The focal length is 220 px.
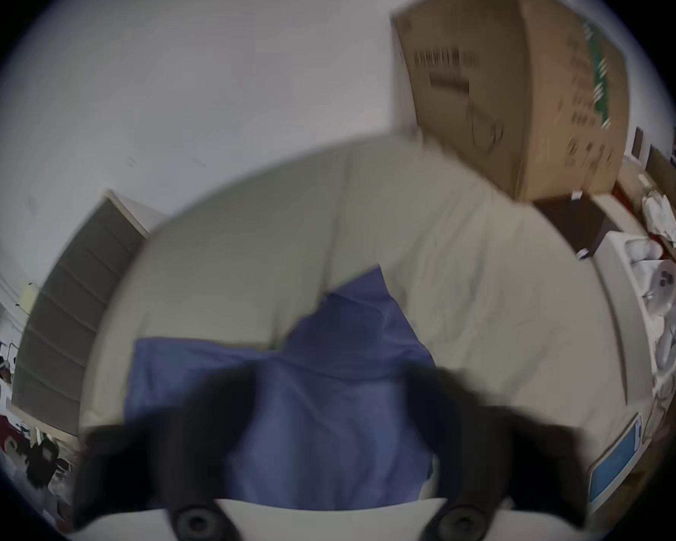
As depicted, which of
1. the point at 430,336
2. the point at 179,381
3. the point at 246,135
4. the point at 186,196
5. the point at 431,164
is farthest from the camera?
the point at 186,196

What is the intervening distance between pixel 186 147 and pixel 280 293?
84.0cm

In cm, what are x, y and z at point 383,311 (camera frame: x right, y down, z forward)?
(5.7, 5.0, 25.9)

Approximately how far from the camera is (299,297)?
32.7 cm

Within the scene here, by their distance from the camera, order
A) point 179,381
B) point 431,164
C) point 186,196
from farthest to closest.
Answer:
point 186,196 > point 431,164 > point 179,381

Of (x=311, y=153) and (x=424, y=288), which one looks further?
(x=311, y=153)

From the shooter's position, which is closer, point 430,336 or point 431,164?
point 430,336

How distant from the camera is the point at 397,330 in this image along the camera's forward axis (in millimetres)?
243

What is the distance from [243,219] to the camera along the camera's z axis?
54.8cm

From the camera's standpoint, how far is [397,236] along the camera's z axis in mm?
354

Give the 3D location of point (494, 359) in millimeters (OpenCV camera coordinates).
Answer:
(184, 103, 195)

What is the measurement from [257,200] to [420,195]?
45.5cm

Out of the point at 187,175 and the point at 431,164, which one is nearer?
the point at 431,164

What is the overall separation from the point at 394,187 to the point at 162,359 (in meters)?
0.611

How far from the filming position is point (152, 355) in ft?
1.036

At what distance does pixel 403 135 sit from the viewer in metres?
0.654

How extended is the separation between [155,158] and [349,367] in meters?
1.120

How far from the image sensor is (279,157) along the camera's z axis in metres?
0.781

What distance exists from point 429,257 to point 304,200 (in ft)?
1.107

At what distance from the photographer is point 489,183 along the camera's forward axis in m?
0.387

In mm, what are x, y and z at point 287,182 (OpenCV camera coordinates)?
(-151, -269, 613)

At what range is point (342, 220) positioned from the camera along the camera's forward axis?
0.418 m

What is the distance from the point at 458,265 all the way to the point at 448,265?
0.65 inches
